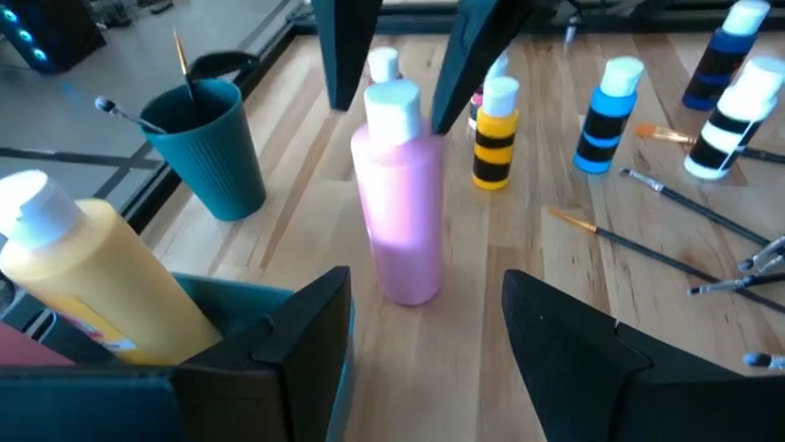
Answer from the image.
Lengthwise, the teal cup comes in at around 12.0 cm.
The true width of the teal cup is 6.6 cm.
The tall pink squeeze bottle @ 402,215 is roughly 4.5 cm across.
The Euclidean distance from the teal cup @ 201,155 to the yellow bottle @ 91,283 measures 15.0 cm.
